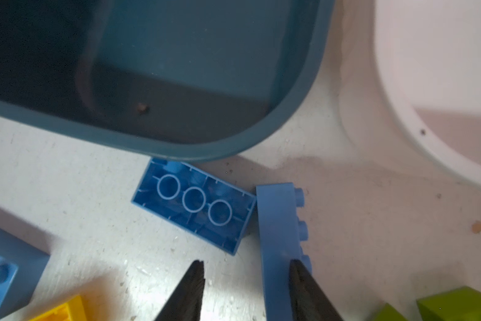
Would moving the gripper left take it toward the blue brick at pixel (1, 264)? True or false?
True.
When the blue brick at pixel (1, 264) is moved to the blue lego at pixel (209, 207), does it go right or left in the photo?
Right.
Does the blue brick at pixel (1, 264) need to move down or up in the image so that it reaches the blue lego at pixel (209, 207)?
Up.
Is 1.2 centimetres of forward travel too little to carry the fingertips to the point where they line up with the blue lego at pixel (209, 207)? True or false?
True.
